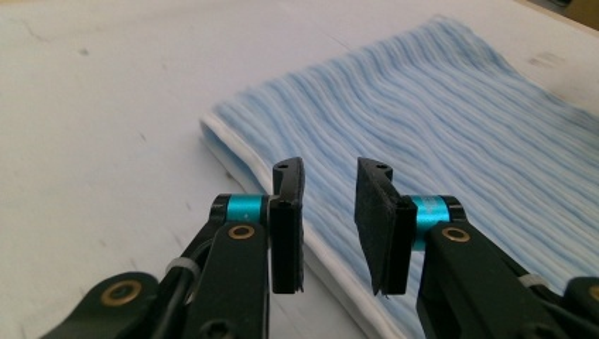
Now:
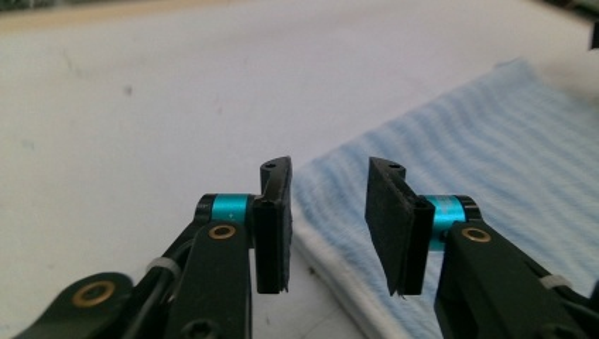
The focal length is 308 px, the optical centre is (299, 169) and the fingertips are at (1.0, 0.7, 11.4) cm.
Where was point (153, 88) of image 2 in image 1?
[106, 50]
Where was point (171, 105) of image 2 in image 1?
[122, 62]
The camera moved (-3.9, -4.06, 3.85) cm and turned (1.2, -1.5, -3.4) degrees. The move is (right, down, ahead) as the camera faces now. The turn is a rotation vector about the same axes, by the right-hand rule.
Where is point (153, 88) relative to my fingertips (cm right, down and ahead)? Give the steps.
Match in image 1: (106, 50)
Lens distortion: small
Without the rotation = (106, 50) rotated by (-1.2, 1.5, 3.4) degrees = (126, 48)
Disparity in y = 48 - 88 = -40 px
Pixels from centre = 48 - 169 = -121 px
Depth = (focal length * move down - pixels from centre * move ahead) / disparity = (308 * (-4.06) - (-121) * 3.85) / (-40) = (-1250.48 - (-465.85)) / (-40) = -784.63 / (-40) = 19.6 cm
Right of the camera = (x - centre x) * depth / focal length = (153 - 299) * 19.6 / 308 = -9.3 cm
Down from the camera = (y - centre y) * depth / focal length = (88 - 169) * 19.6 / 308 = -5.2 cm
Offset = (right, down, depth) - fingertips = (-9.3, -5.2, 19.6) - (1.0, 0.7, 11.4) = (-10.3, -5.9, 8.2) cm
Between the fingers? no
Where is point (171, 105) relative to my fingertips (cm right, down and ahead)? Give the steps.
Match in image 1: (122, 62)
Lens distortion: small
Without the rotation = (122, 62) rotated by (-1.2, 1.5, 3.4) degrees = (140, 61)
Disparity in y = 61 - 105 = -44 px
Pixels from centre = 61 - 169 = -108 px
Depth = (focal length * move down - pixels from centre * move ahead) / disparity = (308 * (-4.06) - (-108) * 3.85) / (-44) = (-1250.48 - (-415.8)) / (-44) = -834.68 / (-44) = 19.0 cm
Right of the camera = (x - centre x) * depth / focal length = (171 - 299) * 19.0 / 308 = -7.9 cm
Down from the camera = (y - centre y) * depth / focal length = (105 - 169) * 19.0 / 308 = -3.9 cm
Offset = (right, down, depth) - fingertips = (-7.9, -3.9, 19.0) - (1.0, 0.7, 11.4) = (-8.9, -4.6, 7.6) cm
Between the fingers? no
